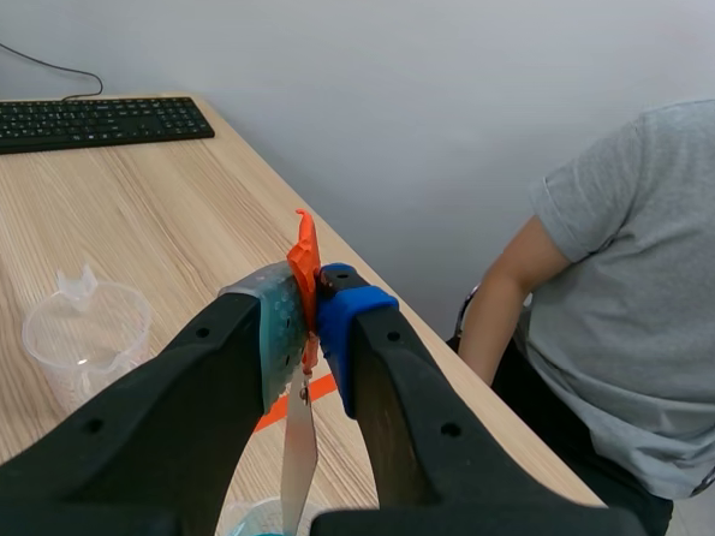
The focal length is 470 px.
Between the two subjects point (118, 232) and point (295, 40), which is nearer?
point (118, 232)

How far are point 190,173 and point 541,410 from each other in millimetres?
671

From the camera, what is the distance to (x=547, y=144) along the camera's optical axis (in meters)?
0.917

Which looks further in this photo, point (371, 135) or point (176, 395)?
point (371, 135)

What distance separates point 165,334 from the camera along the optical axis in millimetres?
493

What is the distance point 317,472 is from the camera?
1.411 ft

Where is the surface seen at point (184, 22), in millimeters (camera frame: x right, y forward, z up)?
(-302, 816, 430)

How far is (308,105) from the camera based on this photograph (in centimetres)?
89.7

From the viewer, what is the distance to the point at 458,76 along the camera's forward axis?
84.8cm

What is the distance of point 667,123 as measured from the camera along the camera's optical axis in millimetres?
648

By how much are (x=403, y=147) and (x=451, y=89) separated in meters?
0.142

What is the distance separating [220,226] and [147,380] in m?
0.594

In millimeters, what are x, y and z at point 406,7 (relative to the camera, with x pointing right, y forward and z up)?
(82, 783, 436)

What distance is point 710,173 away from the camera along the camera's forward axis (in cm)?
62.0

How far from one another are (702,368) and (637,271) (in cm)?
16.0

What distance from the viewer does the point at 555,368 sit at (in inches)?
29.65
